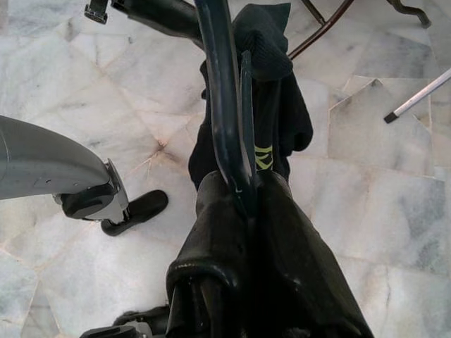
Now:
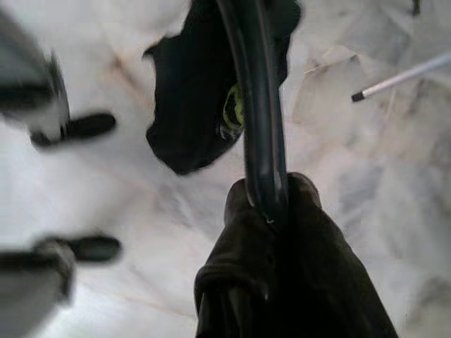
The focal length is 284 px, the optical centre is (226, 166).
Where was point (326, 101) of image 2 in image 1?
[358, 129]
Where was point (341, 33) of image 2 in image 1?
[354, 65]
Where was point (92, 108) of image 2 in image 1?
[146, 190]
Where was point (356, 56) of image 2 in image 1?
[376, 80]
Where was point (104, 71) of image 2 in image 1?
[151, 157]
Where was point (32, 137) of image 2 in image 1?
[102, 226]
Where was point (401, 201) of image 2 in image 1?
out of view
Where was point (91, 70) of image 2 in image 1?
[141, 159]
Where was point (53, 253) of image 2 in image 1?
[129, 326]
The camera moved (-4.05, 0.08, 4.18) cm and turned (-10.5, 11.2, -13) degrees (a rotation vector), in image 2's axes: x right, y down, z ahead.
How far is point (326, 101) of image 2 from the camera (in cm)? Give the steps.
In image 1: (358, 129)
Lens distortion: small
With the camera's turn undone = (358, 129) rotated by (10.5, -11.2, 13) degrees = (309, 103)
Shift in x = 309 - 326 = -17 px
Pixels from centre = 309 - 226 = 83 px
Depth = (focal length × move right - pixels from centre × move ahead) / shift = (284 × (-4.05) - 83 × 4.18) / (-17) = (-1150.2 - 346.94) / (-17) = -1497.14 / (-17) = 88.1 cm
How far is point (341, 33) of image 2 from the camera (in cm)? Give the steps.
In image 1: (354, 65)
Lens distortion: small
With the camera's turn undone = (354, 65) rotated by (10.5, -11.2, 13) degrees = (324, 39)
Shift in x = 324 - 341 = -17 px
Pixels from centre = 324 - 226 = 98 px
Depth = (focal length × move right - pixels from centre × move ahead) / shift = (284 × (-4.05) - 98 × 4.18) / (-17) = (-1150.2 - 409.64) / (-17) = -1559.84 / (-17) = 91.8 cm
